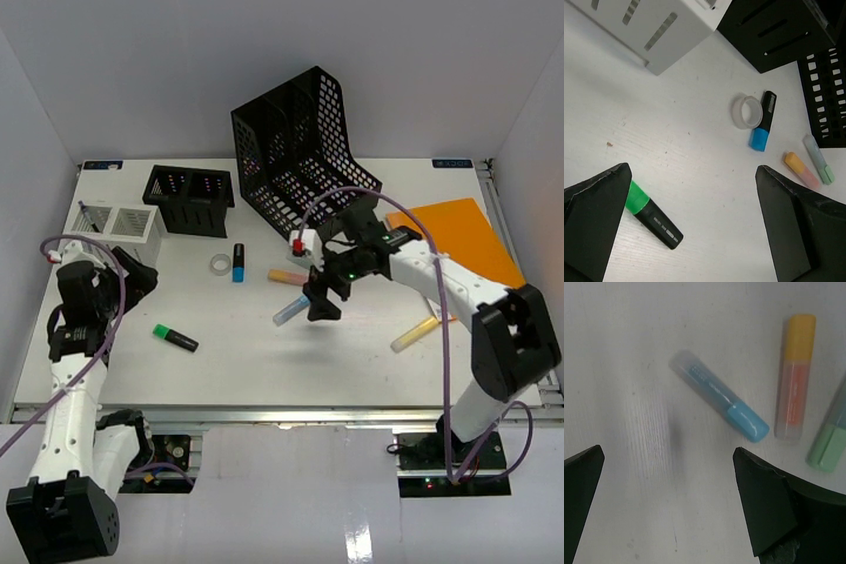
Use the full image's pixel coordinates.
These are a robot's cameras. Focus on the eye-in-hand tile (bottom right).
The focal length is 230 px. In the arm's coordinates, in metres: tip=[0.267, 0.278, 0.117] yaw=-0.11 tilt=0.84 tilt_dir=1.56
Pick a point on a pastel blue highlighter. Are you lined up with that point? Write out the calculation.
Pastel blue highlighter: pixel (719, 394)
Going straight down, the gripper lands at: (682, 437)
Gap right in the picture ≈ 0.036 m
Gap up in the picture ≈ 0.044 m
Picture right, in the arm's axes = (cos(yaw), sin(yaw)) = (cos(-0.11), sin(-0.11)) = (0.994, -0.110)
Picture up, in the arm's axes = (-sin(yaw), cos(yaw)) = (0.110, 0.994)
Move = gap right × picture right + gap up × picture up = 0.036 × (0.994, -0.110) + 0.044 × (0.110, 0.994) = (0.041, 0.040) m
New position = tip + move = (0.267, 0.278) + (0.041, 0.040) = (0.308, 0.318) m
Distance to move = √(0.041² + 0.040²) = 0.057 m
Lined up (within 0.02 m)? 0.057 ≥ 0.02, so no
